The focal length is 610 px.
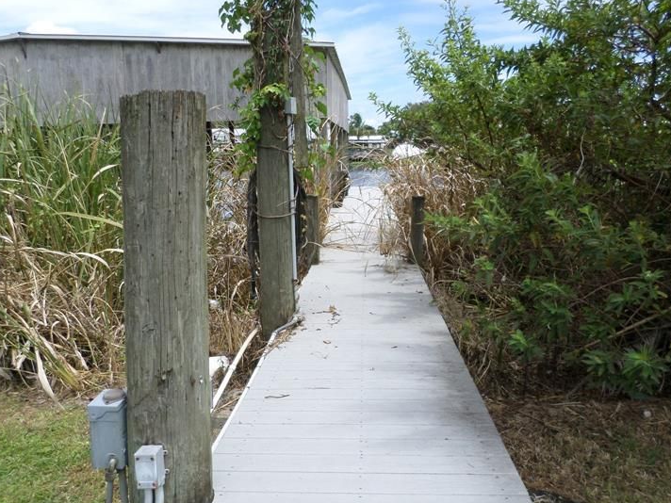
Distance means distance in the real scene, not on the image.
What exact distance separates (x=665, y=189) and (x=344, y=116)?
1946 centimetres

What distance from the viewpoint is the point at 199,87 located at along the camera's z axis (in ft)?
52.8

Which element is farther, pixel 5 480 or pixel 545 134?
pixel 545 134

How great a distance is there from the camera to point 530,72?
167 inches

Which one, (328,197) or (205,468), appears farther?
(328,197)

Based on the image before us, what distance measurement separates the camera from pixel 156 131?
209 centimetres

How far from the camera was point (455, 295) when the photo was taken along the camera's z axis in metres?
5.82

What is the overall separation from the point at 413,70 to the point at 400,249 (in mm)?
2111

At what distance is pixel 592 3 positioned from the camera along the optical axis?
370 centimetres

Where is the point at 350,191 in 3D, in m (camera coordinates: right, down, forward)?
(0.24, -0.97, 9.80)

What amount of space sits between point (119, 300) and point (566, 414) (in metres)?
3.47

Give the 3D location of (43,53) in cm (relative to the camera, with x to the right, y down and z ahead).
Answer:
(-784, -533, 1629)

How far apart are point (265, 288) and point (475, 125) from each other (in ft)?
8.49

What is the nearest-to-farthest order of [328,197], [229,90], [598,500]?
[598,500], [328,197], [229,90]

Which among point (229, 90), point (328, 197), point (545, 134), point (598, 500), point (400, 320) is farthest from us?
point (229, 90)

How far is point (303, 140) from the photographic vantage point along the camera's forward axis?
522cm

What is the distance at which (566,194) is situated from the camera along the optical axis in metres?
3.19

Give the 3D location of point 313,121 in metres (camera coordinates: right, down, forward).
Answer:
(-0.18, -1.09, 5.03)

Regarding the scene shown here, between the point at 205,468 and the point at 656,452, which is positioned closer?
the point at 205,468

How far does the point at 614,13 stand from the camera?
346cm

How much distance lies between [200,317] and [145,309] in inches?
8.1

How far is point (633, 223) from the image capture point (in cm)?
295

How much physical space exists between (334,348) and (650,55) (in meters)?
2.72
